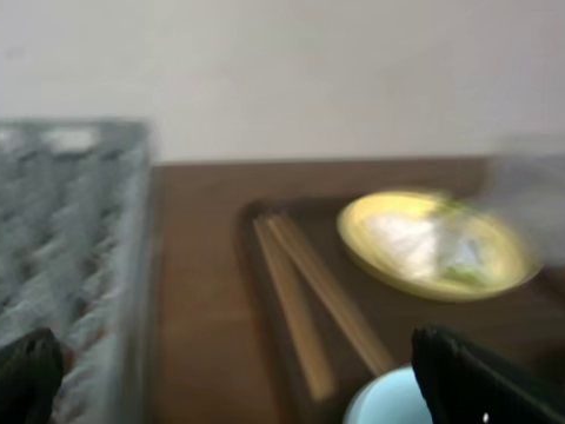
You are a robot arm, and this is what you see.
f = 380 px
Estimate how much forward motion is left before the fingertips draw level with the yellow plate at (513, 263).
9.7 inches
Tell me if the yellow plate at (513, 263) is further right than the fingers.
Yep
